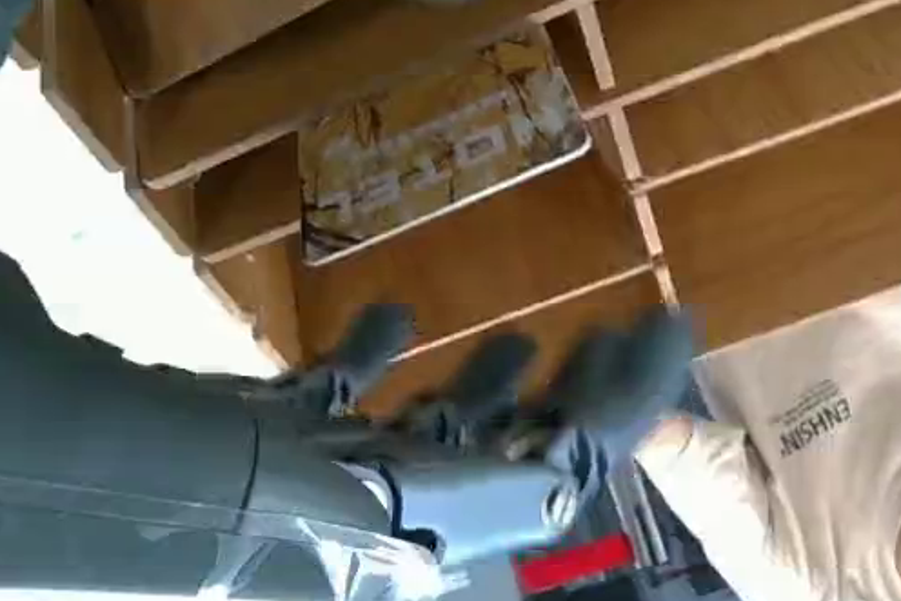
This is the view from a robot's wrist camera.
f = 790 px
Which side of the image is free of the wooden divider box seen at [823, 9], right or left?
left
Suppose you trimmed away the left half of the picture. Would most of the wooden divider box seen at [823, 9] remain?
yes
